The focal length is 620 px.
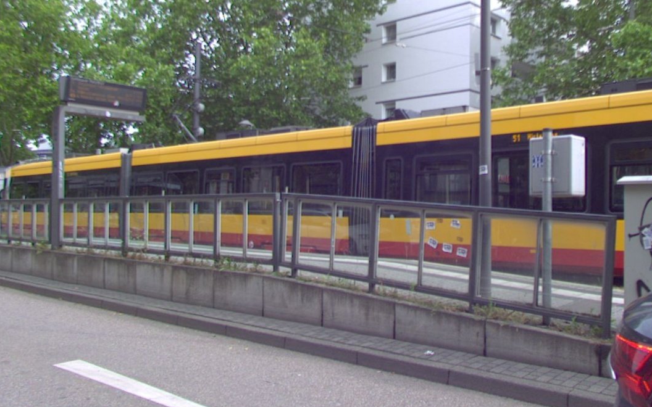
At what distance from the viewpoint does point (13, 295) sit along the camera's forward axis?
10.9m

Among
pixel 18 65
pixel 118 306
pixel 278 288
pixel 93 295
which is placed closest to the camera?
pixel 278 288

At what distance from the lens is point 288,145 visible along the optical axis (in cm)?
1596

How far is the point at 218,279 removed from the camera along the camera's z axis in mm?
7931

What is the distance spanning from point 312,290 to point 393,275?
1161 millimetres

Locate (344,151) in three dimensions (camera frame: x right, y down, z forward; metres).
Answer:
(0.47, -1.20, 14.61)

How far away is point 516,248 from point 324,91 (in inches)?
1193

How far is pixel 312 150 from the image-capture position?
15296 millimetres

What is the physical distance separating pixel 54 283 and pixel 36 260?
47.4 inches

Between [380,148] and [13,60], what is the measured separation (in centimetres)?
3445

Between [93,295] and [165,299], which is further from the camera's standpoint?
[93,295]

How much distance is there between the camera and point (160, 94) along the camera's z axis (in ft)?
125

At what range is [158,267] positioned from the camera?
29.4ft

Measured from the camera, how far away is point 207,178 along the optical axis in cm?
1853

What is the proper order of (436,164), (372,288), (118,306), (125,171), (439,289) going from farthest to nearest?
(125,171) → (436,164) → (118,306) → (372,288) → (439,289)

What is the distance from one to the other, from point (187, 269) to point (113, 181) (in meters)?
15.6

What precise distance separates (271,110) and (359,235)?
77.3ft

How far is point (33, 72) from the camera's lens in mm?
43319

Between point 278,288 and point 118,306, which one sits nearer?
point 278,288

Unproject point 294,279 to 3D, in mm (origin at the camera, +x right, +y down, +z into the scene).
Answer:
(-338, 824, 6890)

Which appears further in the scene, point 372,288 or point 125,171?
point 125,171

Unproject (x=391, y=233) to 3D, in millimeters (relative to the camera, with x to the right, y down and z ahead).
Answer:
(1444, 637, 13448)

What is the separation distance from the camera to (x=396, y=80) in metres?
42.9
